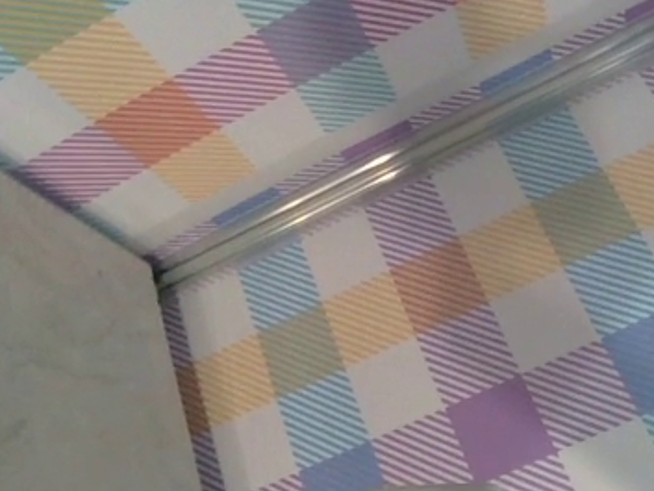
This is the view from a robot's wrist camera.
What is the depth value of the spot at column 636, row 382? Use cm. approximately 69 centimetres
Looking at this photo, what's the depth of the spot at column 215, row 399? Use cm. approximately 86 centimetres
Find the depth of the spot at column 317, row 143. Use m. approximately 0.84 metres
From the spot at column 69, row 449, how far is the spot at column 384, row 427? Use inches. approximately 13 inches
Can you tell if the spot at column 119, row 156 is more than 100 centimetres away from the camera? no
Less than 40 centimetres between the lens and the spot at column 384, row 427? no
